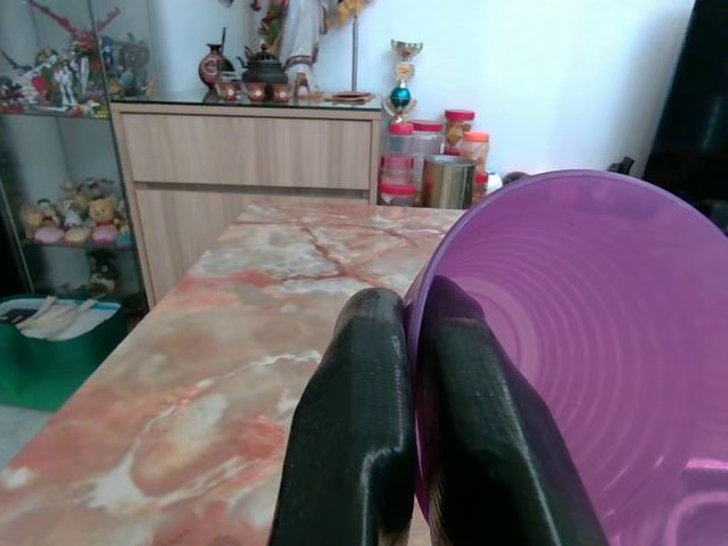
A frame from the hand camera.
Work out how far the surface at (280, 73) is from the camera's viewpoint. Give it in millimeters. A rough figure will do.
1060

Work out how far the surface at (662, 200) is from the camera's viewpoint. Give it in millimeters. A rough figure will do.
93

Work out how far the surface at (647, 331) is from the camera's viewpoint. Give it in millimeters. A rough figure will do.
123

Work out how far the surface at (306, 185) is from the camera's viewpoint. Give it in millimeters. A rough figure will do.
1032

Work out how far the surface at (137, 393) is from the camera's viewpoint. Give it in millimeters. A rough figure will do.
375

